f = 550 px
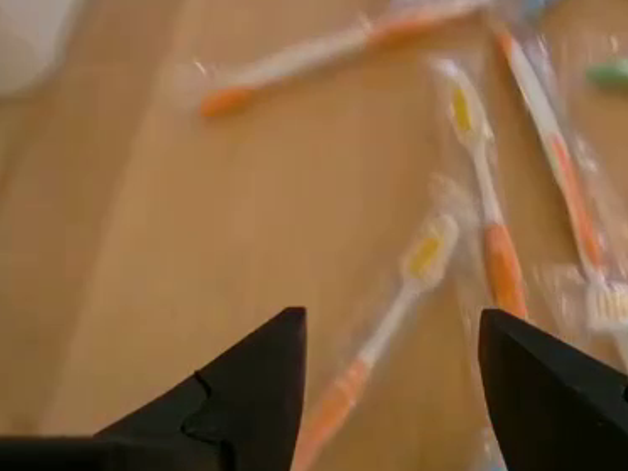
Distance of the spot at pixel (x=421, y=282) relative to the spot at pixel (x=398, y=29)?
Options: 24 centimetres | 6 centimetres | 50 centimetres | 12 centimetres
12 centimetres
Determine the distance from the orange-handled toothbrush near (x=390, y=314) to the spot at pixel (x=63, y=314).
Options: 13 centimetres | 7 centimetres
13 centimetres
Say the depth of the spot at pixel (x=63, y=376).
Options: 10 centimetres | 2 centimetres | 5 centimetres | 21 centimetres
21 centimetres
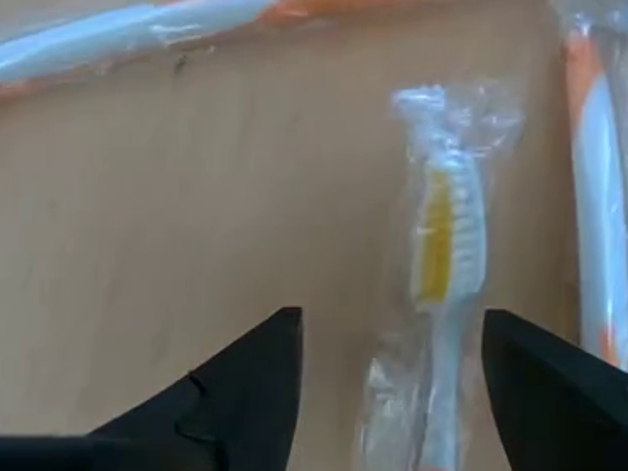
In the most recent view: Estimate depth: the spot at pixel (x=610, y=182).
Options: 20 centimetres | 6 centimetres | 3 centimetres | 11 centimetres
11 centimetres
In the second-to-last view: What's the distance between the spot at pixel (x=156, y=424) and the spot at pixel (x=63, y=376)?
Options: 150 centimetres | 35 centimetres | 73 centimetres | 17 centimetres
17 centimetres
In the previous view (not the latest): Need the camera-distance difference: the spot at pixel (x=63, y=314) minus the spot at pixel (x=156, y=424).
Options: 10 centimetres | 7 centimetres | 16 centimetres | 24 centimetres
16 centimetres
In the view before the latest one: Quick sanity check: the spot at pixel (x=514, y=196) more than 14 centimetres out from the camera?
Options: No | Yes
Yes
